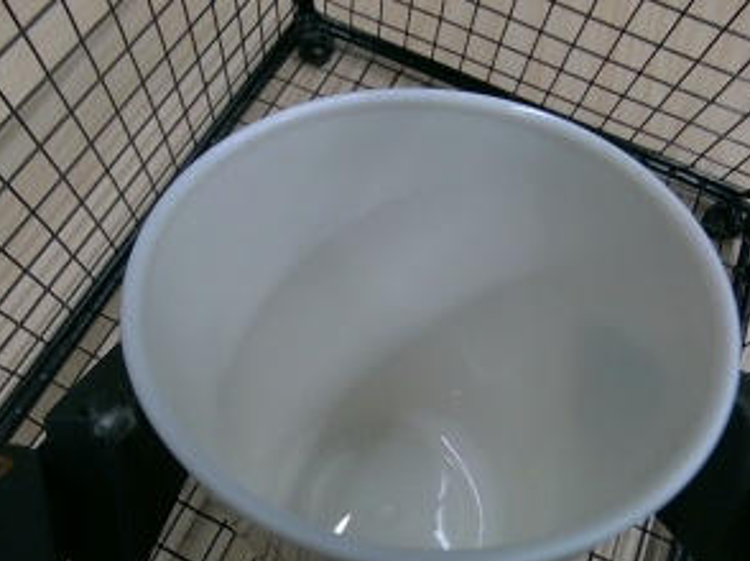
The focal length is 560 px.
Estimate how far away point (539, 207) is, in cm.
7.8
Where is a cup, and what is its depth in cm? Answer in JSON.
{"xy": [432, 345], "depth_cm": 10.9}
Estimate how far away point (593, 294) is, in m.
0.077
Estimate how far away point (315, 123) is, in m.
0.074
